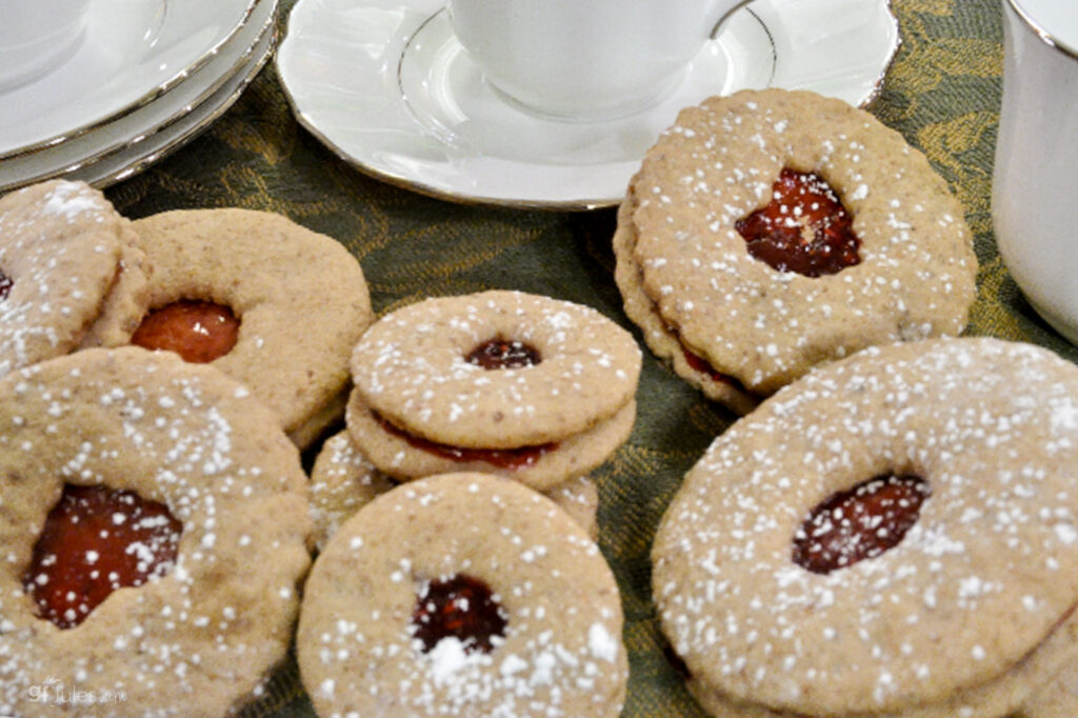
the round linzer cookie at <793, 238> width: 2.8 inches.
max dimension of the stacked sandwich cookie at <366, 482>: 2.1 inches.
